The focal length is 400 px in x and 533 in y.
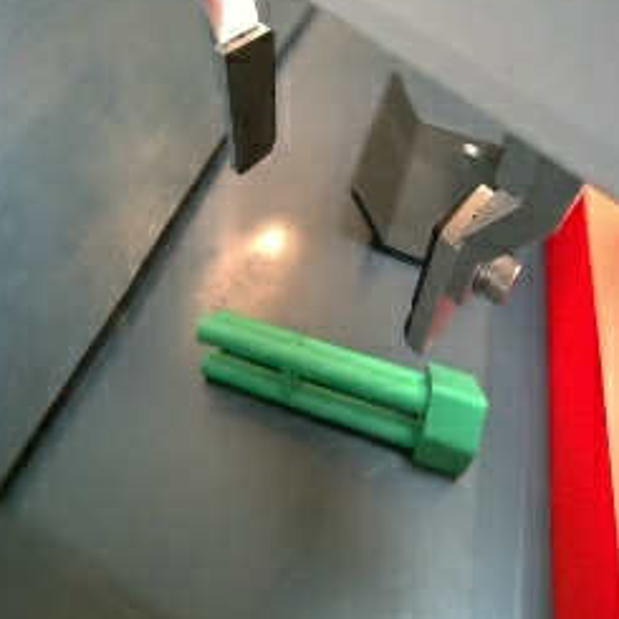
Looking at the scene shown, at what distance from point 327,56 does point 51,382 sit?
336mm

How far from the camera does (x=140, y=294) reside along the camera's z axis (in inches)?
10.35

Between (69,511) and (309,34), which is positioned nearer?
(69,511)

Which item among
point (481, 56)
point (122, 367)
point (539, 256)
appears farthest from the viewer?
point (539, 256)

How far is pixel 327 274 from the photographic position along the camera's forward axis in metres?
0.273

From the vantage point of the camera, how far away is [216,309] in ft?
0.848

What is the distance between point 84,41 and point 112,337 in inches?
5.93

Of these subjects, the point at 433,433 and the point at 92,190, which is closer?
the point at 433,433

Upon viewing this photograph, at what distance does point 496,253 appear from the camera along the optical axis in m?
0.100

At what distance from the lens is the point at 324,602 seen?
18.3cm

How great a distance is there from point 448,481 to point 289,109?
27.2 cm

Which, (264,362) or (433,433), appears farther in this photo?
(264,362)

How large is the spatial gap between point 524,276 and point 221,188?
22.9cm

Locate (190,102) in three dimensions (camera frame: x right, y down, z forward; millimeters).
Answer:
(-94, -123, 309)

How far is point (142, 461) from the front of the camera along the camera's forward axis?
212 mm

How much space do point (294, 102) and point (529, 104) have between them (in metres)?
0.332

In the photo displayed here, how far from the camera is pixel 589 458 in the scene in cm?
18.0

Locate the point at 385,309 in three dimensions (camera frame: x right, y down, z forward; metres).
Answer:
(0.050, 0.000, 0.260)

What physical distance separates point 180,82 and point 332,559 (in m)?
0.276

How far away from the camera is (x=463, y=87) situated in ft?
0.224

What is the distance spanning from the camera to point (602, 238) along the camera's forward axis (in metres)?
0.223

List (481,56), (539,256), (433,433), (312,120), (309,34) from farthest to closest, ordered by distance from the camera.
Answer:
(309,34)
(312,120)
(539,256)
(433,433)
(481,56)

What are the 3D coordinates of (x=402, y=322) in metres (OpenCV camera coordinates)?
(0.060, 0.006, 0.256)
